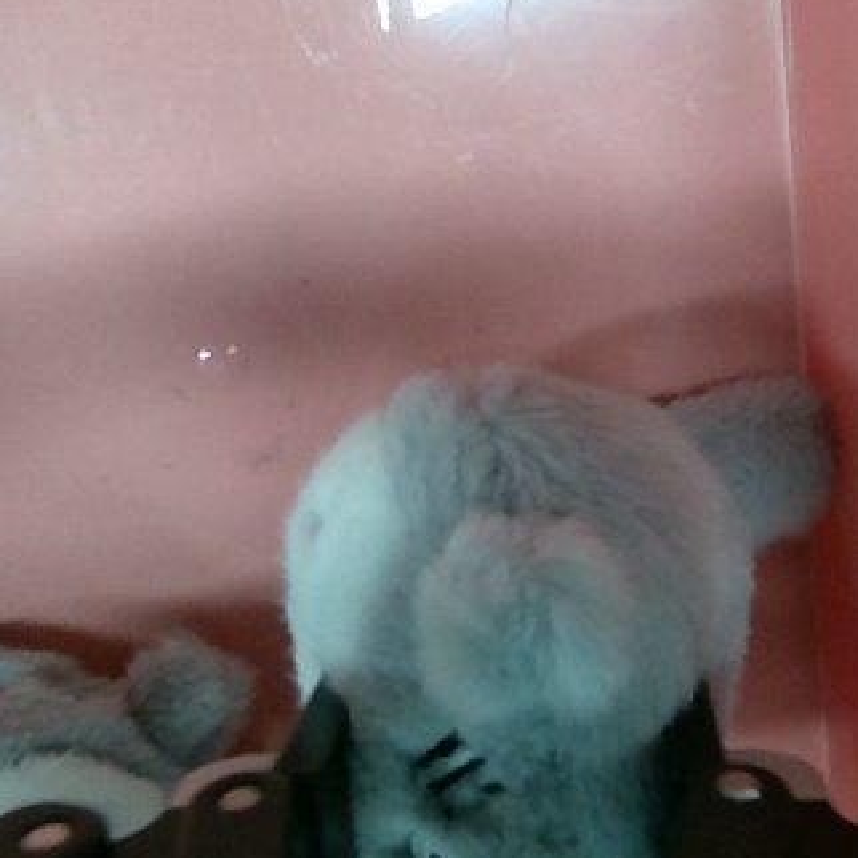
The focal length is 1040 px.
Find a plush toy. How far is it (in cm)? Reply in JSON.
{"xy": [518, 547], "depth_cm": 12.6}
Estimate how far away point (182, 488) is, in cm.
20.0
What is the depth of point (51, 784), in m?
0.165
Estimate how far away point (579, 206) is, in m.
0.189
